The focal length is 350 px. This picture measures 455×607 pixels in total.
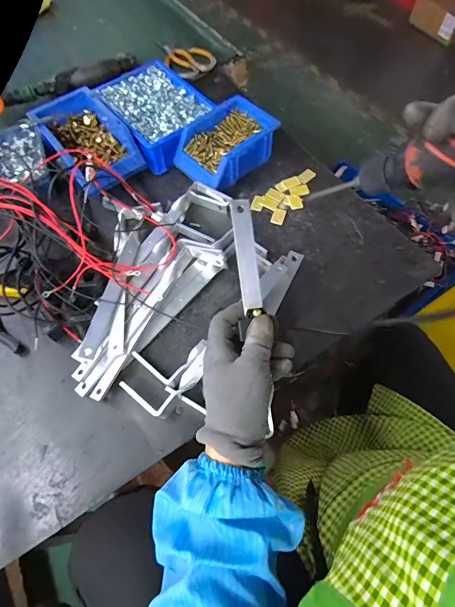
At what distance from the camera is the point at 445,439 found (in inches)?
20.41

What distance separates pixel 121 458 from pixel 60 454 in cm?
7.2

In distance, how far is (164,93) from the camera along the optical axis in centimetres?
64.2

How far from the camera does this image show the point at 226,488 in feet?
0.912

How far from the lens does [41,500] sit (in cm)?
39.3

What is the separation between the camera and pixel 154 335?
0.476 meters

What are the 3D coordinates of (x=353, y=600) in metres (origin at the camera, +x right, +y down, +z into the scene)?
(0.076, 0.179, 0.213)

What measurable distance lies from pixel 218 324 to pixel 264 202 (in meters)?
0.302

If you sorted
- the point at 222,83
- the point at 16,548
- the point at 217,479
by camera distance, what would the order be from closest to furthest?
the point at 217,479 < the point at 16,548 < the point at 222,83

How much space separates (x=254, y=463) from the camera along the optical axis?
298 mm

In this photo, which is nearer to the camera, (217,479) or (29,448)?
(217,479)

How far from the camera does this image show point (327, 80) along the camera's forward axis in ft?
6.404

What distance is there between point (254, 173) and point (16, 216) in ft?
1.244

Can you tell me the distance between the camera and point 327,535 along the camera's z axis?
0.408m

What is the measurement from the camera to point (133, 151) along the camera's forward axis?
1.938 feet

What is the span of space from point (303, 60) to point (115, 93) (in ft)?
6.729

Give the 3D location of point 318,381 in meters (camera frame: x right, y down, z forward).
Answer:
(0.260, 0.221, 1.006)

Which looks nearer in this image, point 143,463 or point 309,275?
point 143,463

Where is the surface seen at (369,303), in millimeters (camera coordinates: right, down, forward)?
(197, 0, 491)

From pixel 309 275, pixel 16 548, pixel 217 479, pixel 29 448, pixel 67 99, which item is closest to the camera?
pixel 217 479

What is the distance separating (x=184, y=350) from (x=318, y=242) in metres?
0.264

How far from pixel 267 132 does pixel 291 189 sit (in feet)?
0.319

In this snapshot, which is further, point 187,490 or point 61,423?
point 61,423
